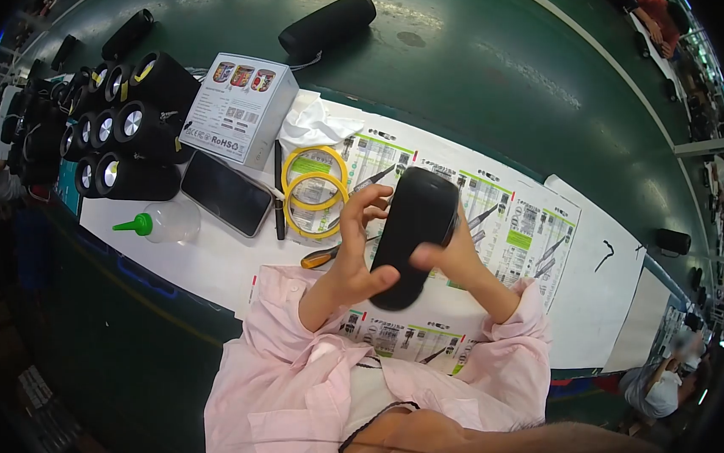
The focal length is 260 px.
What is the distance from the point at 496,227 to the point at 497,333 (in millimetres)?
166

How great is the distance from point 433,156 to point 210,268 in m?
0.394

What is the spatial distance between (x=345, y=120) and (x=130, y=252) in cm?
46.9

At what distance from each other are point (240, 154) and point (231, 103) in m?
0.072

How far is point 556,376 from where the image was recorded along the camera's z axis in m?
0.408

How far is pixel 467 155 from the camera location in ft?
1.199

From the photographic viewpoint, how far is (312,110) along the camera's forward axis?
345mm

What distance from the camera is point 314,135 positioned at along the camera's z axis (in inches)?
13.54

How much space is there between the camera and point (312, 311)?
30.2cm

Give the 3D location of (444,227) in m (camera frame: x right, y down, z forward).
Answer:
(0.081, 0.002, 0.245)

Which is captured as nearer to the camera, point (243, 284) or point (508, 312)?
point (508, 312)

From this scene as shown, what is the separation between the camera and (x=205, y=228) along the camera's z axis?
36.4cm

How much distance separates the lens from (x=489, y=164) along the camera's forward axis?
0.367 meters

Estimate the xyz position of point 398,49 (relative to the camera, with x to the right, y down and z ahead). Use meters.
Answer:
(0.064, -0.299, 0.362)

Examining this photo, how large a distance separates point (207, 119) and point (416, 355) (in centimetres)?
47.7

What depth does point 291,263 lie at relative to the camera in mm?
369

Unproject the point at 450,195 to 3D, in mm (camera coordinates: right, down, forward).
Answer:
(86, -30, 243)

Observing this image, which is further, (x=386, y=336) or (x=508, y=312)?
(x=386, y=336)

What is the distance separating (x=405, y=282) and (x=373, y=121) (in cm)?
23.1

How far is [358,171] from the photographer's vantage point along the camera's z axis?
36.7cm
